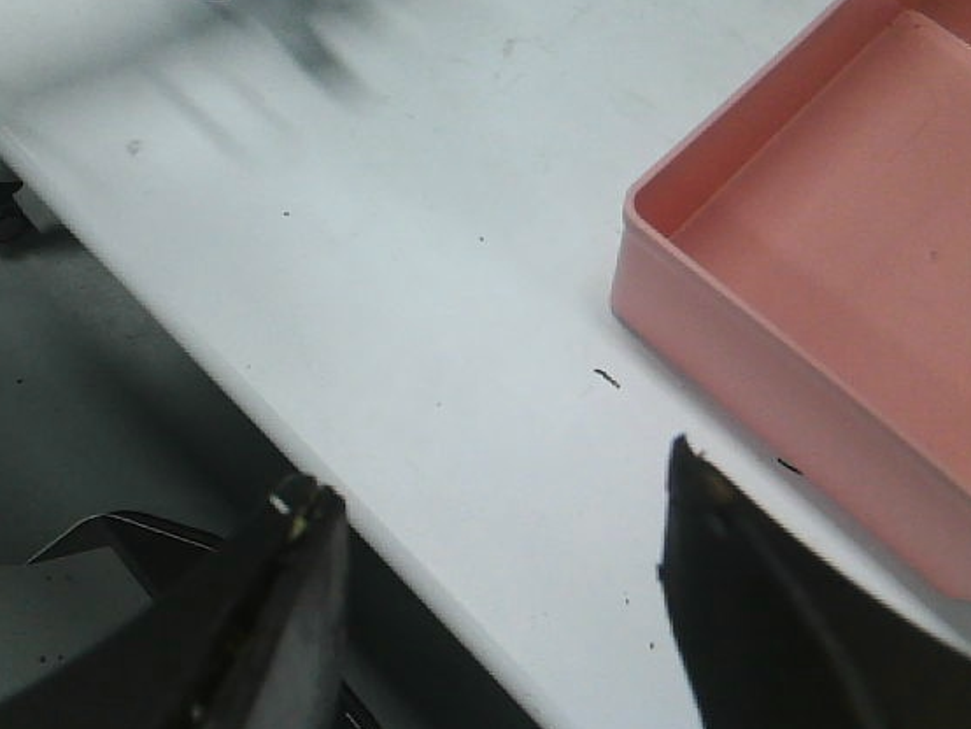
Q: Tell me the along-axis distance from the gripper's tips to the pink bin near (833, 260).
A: About 35.2 cm, forward only.
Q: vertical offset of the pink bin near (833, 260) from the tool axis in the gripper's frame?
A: Shift 7.6 cm down.
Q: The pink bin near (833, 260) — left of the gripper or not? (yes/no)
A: no
